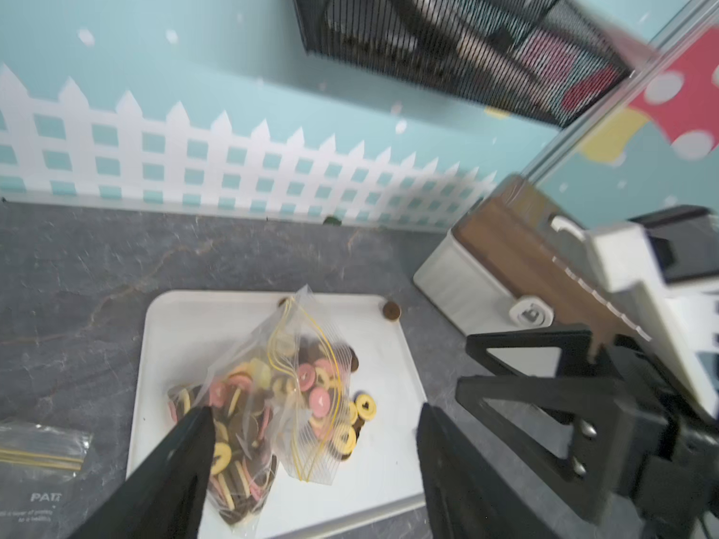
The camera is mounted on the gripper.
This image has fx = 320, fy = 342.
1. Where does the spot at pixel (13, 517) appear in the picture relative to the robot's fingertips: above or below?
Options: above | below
below
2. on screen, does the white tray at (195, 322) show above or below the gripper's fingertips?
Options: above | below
above
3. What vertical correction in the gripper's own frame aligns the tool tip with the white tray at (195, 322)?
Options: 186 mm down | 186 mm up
186 mm down
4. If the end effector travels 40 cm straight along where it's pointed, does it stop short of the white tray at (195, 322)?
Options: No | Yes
No
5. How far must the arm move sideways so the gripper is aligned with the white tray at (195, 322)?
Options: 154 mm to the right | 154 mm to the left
154 mm to the left
